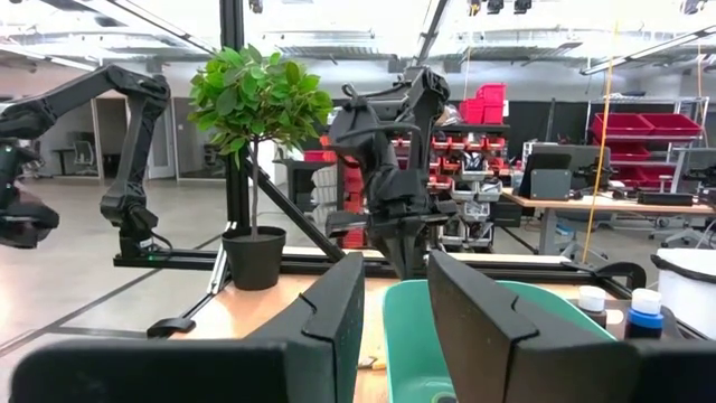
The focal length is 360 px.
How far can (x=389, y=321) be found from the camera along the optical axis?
0.380 metres

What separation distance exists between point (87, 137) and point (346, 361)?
669.8 cm

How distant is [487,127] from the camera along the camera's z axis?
7.258 ft

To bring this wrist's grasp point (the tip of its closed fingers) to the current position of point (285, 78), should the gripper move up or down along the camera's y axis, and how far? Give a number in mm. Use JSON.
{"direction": "up", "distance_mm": 213}

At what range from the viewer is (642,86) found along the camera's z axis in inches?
190.20

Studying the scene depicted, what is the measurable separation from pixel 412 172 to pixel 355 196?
2346mm

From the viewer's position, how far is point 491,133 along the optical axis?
7.409 feet

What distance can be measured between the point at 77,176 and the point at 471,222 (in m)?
5.968

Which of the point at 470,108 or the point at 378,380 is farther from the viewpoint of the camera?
the point at 470,108

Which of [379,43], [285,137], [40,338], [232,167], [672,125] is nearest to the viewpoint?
[285,137]

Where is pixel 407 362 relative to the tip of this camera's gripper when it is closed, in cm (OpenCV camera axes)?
(4.2, 15.4, 28.4)

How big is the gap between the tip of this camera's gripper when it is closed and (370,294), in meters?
0.567

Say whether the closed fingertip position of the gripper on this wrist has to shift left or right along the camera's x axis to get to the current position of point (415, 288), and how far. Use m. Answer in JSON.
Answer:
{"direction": "right", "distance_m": 0.050}

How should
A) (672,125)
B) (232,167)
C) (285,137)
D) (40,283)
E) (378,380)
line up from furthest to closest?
(672,125), (40,283), (232,167), (285,137), (378,380)

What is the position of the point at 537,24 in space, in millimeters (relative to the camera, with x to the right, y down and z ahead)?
(2099, -2115, 4230)

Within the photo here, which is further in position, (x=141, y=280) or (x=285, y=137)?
(x=141, y=280)

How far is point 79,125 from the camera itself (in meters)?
5.315

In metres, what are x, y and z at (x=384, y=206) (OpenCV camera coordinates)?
(0.032, 0.004, 0.471)

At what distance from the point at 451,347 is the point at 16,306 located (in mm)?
3331

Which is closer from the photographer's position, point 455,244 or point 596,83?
point 455,244

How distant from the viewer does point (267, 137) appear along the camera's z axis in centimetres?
60.8

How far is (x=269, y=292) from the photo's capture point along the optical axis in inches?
26.02

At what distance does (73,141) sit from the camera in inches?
210.76

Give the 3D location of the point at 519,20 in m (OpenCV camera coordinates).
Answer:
(1.886, -2.153, 4.228)

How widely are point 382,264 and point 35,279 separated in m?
3.361

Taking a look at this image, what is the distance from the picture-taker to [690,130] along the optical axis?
357.1cm

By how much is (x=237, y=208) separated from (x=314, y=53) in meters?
4.680
